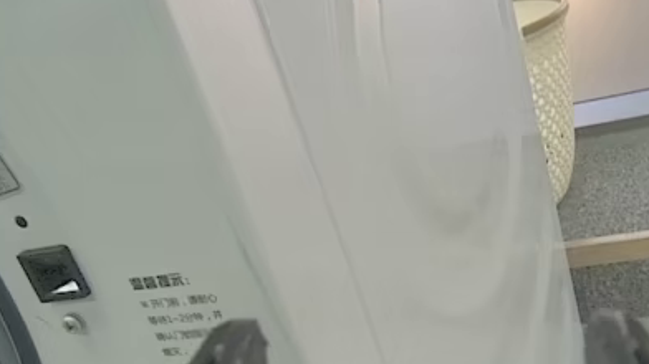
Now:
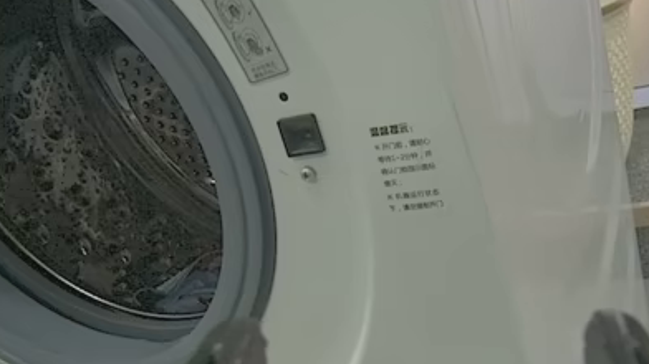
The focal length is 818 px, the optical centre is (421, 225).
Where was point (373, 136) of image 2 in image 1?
[137, 290]
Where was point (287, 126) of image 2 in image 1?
[32, 261]
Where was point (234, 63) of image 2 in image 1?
out of view
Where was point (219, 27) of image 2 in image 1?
out of view
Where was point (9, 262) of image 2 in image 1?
out of view
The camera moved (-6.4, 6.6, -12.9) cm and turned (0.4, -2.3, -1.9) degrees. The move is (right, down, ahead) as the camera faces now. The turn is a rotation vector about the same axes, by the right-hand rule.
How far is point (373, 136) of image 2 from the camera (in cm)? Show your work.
Same point in image 1: (137, 290)
Lens distortion: small
Corrected for the turn = (137, 290) rotated by (-0.4, 2.3, 1.9) degrees = (171, 286)
Disparity in x = 171 − 373 = -202 px
Pixels from centre = 171 − 421 = -250 px
Depth = (focal length × move right − pixels from centre × move ahead) / disparity = (818 × (-6.4) − (-250) × (-12.9)) / (-202) = (-5235.2 − 3225) / (-202) = -8460.2 / (-202) = 41.9 cm
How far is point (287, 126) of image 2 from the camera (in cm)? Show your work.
Same point in image 1: (32, 261)
Lens distortion: small
Corrected for the turn = (32, 261) rotated by (-0.4, 2.3, 1.9) degrees = (70, 254)
Disparity in x = 70 − 287 = -217 px
Pixels from centre = 70 − 421 = -351 px
Depth = (focal length × move right − pixels from centre × move ahead) / disparity = (818 × (-6.4) − (-351) × (-12.9)) / (-217) = (-5235.2 − 4527.9) / (-217) = -9763.1 / (-217) = 45.0 cm
